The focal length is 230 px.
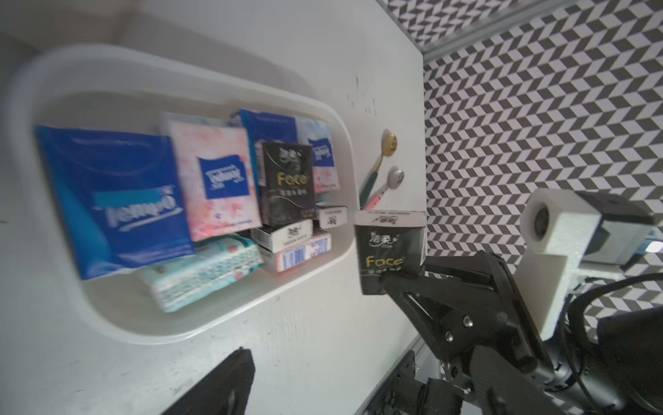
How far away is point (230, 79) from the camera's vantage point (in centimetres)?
18.5

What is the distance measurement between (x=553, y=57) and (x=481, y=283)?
0.642m

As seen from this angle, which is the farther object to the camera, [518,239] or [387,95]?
[518,239]

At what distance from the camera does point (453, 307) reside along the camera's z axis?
0.500 feet

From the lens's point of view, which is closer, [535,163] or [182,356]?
[182,356]

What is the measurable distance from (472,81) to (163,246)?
761 millimetres

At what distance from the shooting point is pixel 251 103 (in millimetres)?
221

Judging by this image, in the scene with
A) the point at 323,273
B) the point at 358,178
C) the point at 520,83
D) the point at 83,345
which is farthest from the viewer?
the point at 520,83

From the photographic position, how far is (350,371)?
1.333 feet

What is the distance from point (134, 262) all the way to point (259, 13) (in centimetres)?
28.0

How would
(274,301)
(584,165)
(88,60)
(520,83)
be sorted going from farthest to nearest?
(520,83), (584,165), (274,301), (88,60)

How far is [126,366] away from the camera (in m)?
0.188

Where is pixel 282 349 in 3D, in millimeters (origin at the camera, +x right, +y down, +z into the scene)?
(-62, 173, 297)

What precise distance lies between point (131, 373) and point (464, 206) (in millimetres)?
734

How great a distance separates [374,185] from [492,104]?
0.413 metres

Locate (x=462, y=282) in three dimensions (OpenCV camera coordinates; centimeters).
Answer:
(10.3, 5.5, 17.4)

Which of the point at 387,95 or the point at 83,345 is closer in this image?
the point at 83,345

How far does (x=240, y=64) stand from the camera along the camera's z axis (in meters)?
0.267

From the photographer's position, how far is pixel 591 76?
0.471 metres

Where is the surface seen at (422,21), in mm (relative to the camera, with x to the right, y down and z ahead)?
(224, -425, 577)

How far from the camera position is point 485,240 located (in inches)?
24.66

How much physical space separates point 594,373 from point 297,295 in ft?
0.951

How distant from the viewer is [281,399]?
0.295 meters
